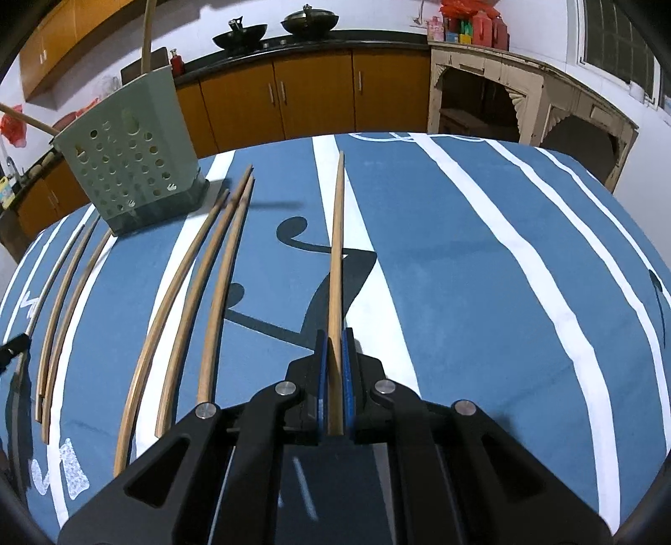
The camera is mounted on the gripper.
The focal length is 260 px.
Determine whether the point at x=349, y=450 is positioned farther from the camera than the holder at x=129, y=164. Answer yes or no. No
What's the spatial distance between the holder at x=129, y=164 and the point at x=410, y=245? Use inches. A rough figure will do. Roughly 10in
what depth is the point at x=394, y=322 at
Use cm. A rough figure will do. Roughly 14cm
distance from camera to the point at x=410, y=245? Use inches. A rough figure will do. Roughly 7in
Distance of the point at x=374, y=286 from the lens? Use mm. Roughly 154mm
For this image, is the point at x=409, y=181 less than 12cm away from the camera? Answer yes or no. No
